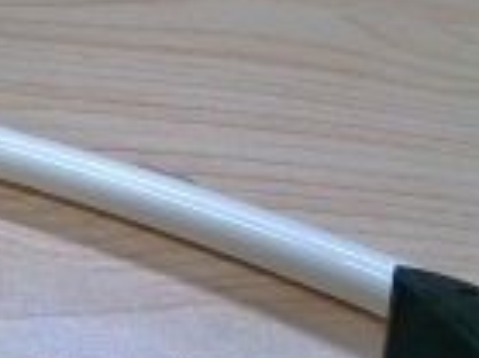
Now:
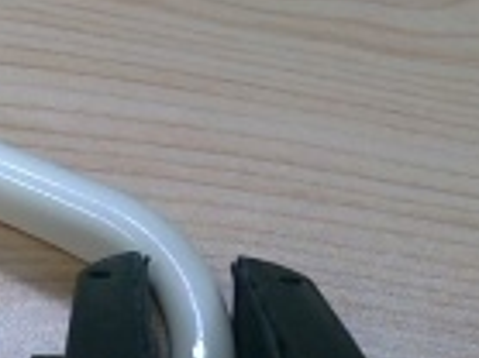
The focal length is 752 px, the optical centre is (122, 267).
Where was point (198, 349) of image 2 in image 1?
hidden
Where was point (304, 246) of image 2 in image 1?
out of view
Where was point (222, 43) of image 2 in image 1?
[437, 107]
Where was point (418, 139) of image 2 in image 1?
out of view
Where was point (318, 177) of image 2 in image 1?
out of view
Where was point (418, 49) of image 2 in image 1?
out of view
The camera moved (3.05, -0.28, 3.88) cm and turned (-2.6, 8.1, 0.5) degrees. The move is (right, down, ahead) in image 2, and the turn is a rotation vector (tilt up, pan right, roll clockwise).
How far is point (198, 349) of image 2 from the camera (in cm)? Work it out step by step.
In image 1: hidden, so can't triangulate
Estimated depth ≈ 9.3 cm
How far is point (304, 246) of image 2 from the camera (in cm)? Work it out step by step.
In image 1: out of view, so can't triangulate
Estimated depth ≈ 12.8 cm
